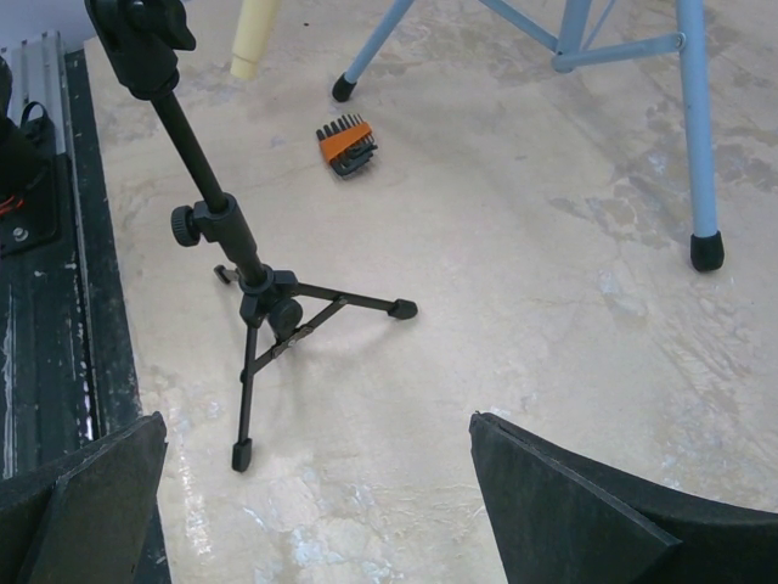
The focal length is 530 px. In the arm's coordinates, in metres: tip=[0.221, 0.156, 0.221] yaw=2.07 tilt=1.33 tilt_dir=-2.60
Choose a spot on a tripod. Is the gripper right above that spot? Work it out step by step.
Tripod: at (139, 24)
Where the gripper would land: (380, 547)
Offset right in the image ~ -0.051 m
Offset up in the image ~ 0.127 m
Image right, in the arm's axes = (cos(yaw), sin(yaw)) = (cos(2.07), sin(2.07)) = (-0.479, 0.878)
Image up, in the arm's axes = (-sin(yaw), cos(yaw)) = (-0.878, -0.479)
Move = offset right * image right + offset up * image up = -0.051 * (-0.479, 0.878) + 0.127 * (-0.878, -0.479) = (-0.087, -0.106) m
New position = tip + move = (0.221, 0.156) + (-0.087, -0.106) = (0.134, 0.050) m
Distance to move = sqrt((-0.087)**2 + (-0.106)**2) = 0.137 m
Lined up (within 0.02 m)? 0.137 >= 0.02, so no
